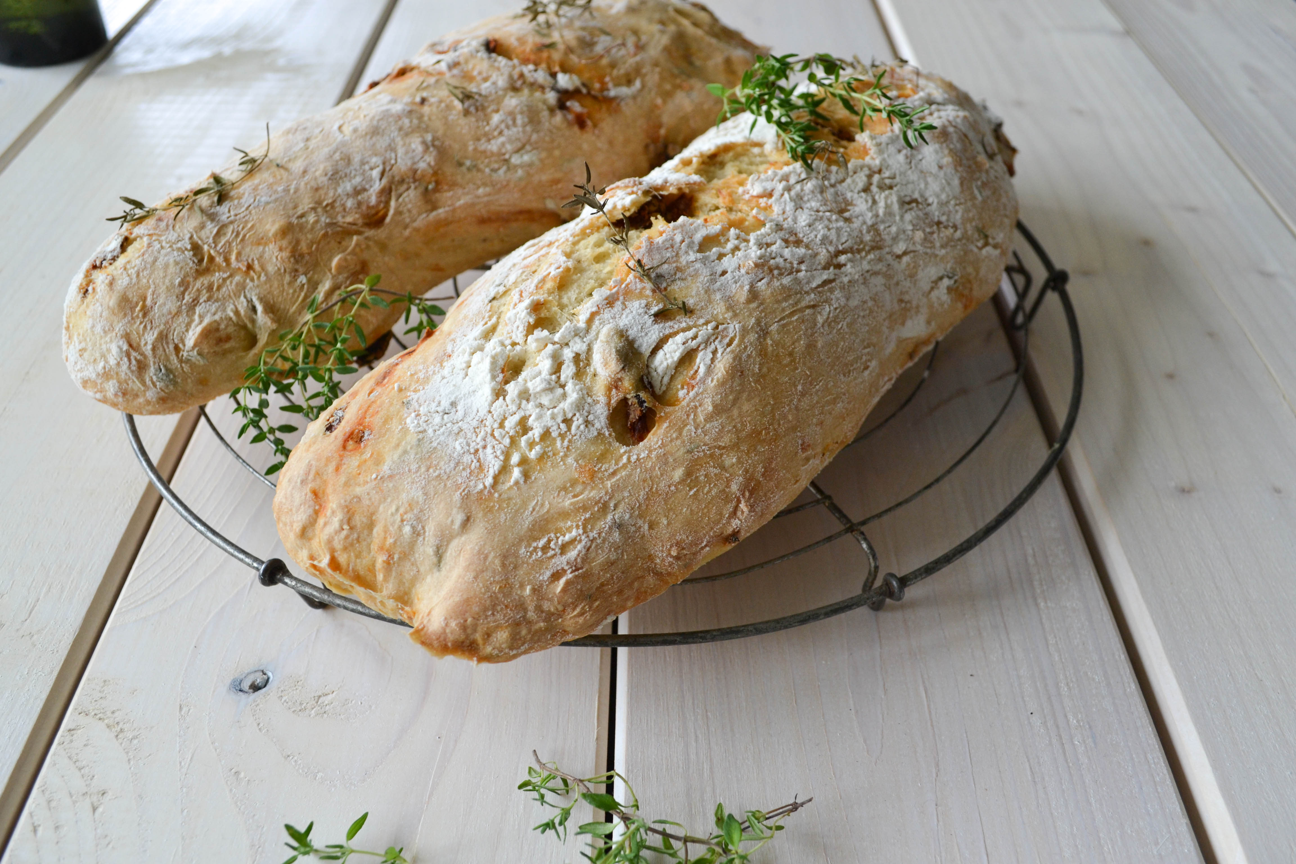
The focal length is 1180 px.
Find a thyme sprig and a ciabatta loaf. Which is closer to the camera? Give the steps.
Thyme sprig: at (806, 104), depth ≈ 42.3 cm
Ciabatta loaf: at (638, 389), depth ≈ 35.4 cm
Comparison: 35.4 < 42.3
Closer to the camera: ciabatta loaf
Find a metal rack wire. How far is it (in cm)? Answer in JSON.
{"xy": [822, 500], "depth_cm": 40.6}
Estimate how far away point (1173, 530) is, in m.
0.42
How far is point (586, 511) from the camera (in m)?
0.34
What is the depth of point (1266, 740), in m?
0.37
